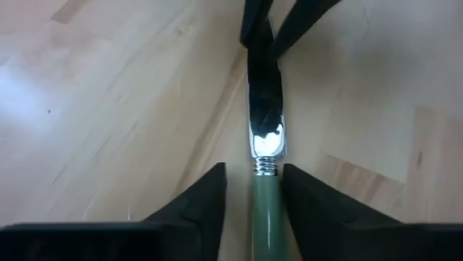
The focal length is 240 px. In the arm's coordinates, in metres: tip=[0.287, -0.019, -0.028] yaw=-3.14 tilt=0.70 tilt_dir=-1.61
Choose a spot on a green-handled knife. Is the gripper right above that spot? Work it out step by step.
Green-handled knife: at (268, 140)
Where the gripper would land: (255, 173)
Offset right in the image ~ 0.002 m
Offset up in the image ~ 0.009 m
Image right, in the arm's axes = (cos(yaw), sin(yaw)) = (cos(-3.14), sin(-3.14)) = (-1.000, -0.002)
Image up, in the arm's axes = (-sin(yaw), cos(yaw)) = (0.002, -1.000)
Move = offset right * image right + offset up * image up = 0.002 * (-1.000, -0.002) + 0.009 * (0.002, -1.000) = (-0.002, -0.009) m
New position = tip + move = (0.287, -0.019) + (-0.002, -0.009) = (0.285, -0.028) m
Distance to move = sqrt((-0.002)**2 + (-0.009)**2) = 0.009 m
Lined up (within 0.02 m)? 0.009 < 0.02, so yes
